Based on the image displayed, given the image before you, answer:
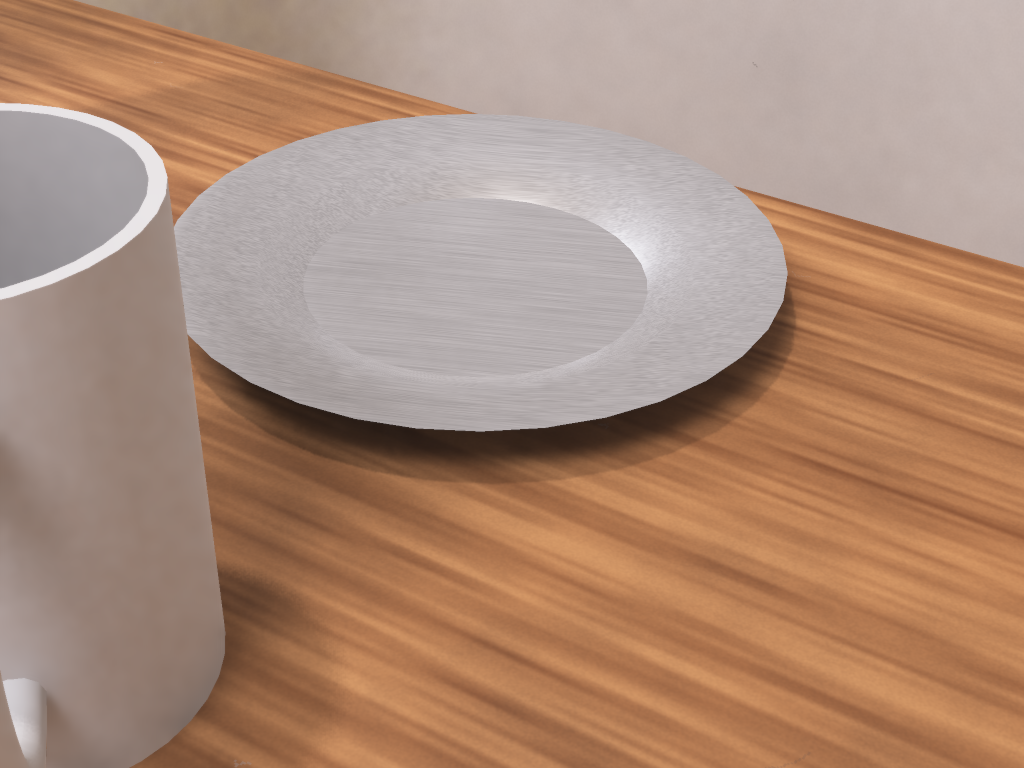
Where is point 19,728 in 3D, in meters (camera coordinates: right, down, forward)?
(-0.081, 0.056, 0.244)

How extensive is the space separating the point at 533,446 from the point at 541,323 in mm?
48

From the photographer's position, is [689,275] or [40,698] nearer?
[40,698]

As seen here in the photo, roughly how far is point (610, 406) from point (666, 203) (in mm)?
108

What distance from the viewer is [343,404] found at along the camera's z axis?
0.344 metres

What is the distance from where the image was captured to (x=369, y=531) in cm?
33.0

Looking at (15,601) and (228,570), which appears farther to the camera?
(228,570)

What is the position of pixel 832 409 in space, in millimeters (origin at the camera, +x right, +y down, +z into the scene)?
(80, 6, 371)

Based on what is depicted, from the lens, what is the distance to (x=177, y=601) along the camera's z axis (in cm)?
26.8

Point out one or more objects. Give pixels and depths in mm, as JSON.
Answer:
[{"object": "plate", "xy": [476, 272], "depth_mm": 414}]

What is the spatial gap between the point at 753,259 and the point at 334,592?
15.7 centimetres

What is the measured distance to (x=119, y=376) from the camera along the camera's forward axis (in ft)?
0.768

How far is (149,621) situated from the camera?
26.2 cm

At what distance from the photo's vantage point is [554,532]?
1.085 ft

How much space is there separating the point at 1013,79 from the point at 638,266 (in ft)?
0.578

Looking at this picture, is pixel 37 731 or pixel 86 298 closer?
pixel 86 298

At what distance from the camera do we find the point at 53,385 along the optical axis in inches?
8.85

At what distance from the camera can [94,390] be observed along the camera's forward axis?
0.757ft
